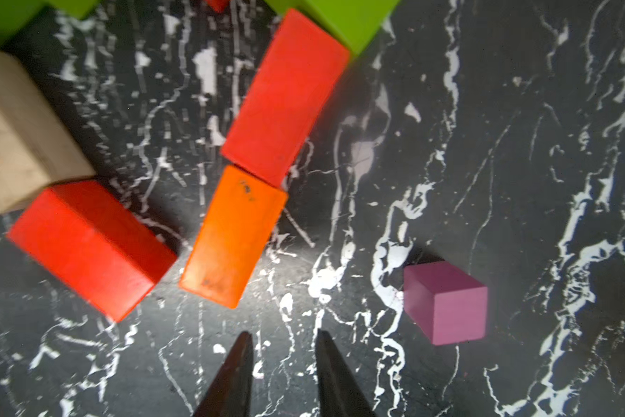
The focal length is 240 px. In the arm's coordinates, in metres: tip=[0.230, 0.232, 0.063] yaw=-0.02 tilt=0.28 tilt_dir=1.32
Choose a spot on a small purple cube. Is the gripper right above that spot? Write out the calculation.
Small purple cube: at (446, 301)
Going straight down, the gripper lands at: (290, 278)
Gap right in the image ≈ 0.079 m
Gap up in the image ≈ 0.002 m
Image right, in the arm's axes = (cos(yaw), sin(yaw)) = (cos(-0.02), sin(-0.02)) = (1.000, -0.020)
Image up, in the arm's axes = (-sin(yaw), cos(yaw)) = (0.020, 1.000)
Move = gap right · image right + gap up · image up = 0.079 · (1.000, -0.020) + 0.002 · (0.020, 1.000) = (0.079, 0.000) m
New position = tip + move = (0.230, 0.232) + (0.079, 0.000) = (0.309, 0.232) m
Length of the move = √(0.079² + 0.000²) = 0.079 m
Lined up (within 0.02 m)? 0.079 ≥ 0.02, so no
